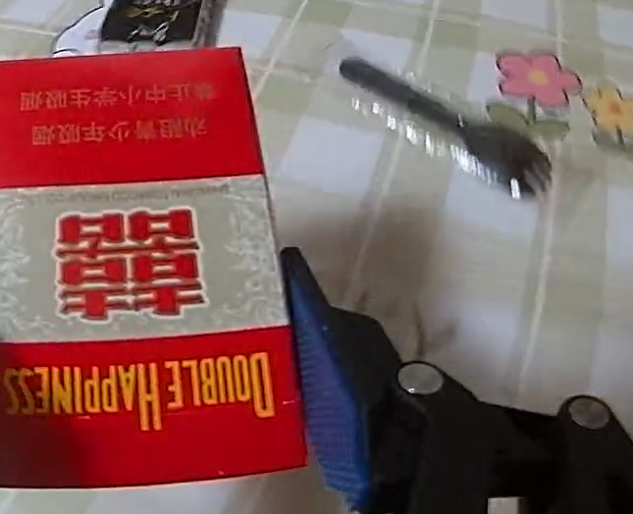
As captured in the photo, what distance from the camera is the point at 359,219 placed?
22.0 cm

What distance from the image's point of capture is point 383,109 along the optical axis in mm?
248

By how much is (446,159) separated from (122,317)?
0.164 meters

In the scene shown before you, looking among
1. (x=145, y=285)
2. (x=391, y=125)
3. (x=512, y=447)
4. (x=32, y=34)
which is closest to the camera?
(x=512, y=447)

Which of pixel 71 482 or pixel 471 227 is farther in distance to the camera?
pixel 471 227

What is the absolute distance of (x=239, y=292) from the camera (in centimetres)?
10.7

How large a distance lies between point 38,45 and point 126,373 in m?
0.251

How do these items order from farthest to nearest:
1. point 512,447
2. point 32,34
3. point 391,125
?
point 32,34 → point 391,125 → point 512,447

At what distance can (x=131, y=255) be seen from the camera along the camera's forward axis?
10.4cm

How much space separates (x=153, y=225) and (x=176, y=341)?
2.2 centimetres

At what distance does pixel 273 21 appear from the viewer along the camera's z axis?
0.282 meters

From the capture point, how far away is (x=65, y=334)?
0.096 meters

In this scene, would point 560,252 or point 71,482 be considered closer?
point 71,482

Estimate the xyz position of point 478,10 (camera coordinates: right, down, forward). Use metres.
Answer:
(0.088, -0.117, 0.281)

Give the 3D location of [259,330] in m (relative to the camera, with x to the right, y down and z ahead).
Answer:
(-0.010, 0.013, 0.106)

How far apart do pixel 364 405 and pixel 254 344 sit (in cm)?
2.9

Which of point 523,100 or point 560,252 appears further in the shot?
point 523,100

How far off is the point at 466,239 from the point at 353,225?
0.137 ft

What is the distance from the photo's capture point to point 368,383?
8.7cm

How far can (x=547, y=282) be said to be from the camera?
0.670ft

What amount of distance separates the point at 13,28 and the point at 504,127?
0.264 meters

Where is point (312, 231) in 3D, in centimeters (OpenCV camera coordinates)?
(-0.1, -0.9, 21.8)

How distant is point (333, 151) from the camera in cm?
23.6
